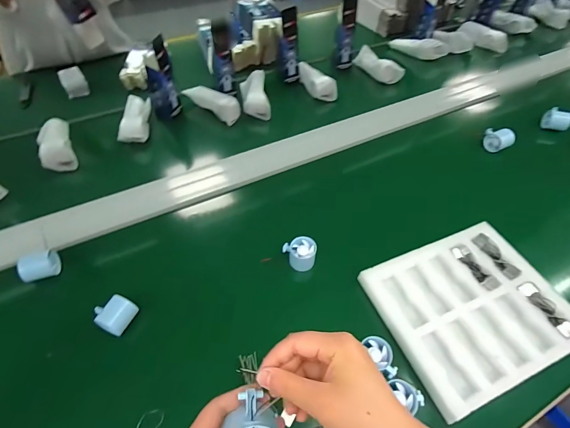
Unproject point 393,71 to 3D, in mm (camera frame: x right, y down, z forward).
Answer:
(385, -503, 1189)

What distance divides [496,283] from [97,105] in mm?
1434

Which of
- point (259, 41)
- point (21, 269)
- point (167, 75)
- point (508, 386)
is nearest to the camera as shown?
point (508, 386)

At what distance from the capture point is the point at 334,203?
3.589 feet

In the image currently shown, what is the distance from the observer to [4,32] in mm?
1108

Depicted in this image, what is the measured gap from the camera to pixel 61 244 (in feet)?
2.408

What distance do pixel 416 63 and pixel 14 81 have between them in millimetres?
1493

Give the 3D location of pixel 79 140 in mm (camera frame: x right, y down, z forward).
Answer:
(-672, -241, 1097)

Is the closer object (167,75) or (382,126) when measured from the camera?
(167,75)

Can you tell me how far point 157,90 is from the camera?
0.988 m

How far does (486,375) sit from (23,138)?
1247mm

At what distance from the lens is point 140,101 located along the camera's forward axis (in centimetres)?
106.2

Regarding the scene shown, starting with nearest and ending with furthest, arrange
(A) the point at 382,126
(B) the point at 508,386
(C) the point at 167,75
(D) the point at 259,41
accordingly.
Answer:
(B) the point at 508,386, (C) the point at 167,75, (A) the point at 382,126, (D) the point at 259,41

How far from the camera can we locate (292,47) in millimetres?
1125

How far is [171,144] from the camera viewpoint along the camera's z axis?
117.8 cm

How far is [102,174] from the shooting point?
1169mm

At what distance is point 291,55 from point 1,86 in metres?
0.975

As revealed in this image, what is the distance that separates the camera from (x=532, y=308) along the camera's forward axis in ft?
2.102

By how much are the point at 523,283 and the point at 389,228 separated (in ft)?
1.568

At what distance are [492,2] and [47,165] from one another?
1.801 meters

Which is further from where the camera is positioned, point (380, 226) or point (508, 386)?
point (380, 226)

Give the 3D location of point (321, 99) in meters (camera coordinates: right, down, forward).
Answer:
(0.123, -0.389, 1.142)

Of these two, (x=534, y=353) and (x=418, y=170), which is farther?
(x=418, y=170)
